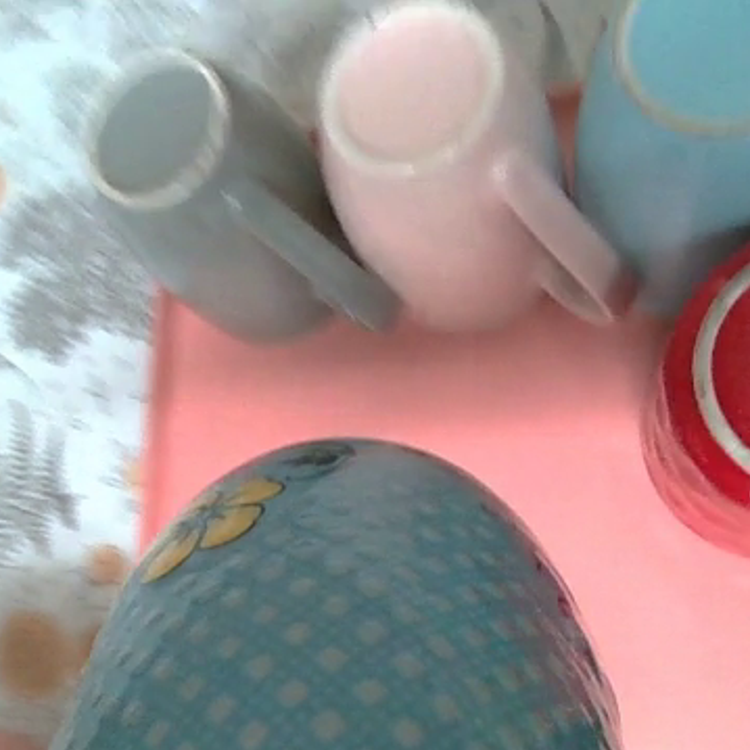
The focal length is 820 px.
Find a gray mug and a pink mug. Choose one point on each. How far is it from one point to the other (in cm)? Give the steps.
Gray mug: pixel (207, 174), depth: about 24.8 cm
Pink mug: pixel (439, 143), depth: about 22.4 cm
Offset in the image plane: about 6.7 cm
Depth offset = 24.8 - 22.4 = 2.4 cm
Straight-line distance = sqrt(offset in the image plane^2 + depth offset^2) = sqrt(6.7^2 + 2.4^2) = 7.1 cm
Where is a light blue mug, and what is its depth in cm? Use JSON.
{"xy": [732, 111], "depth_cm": 19.8}
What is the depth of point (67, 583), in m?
0.37
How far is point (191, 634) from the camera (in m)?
0.09
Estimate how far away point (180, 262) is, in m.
0.28
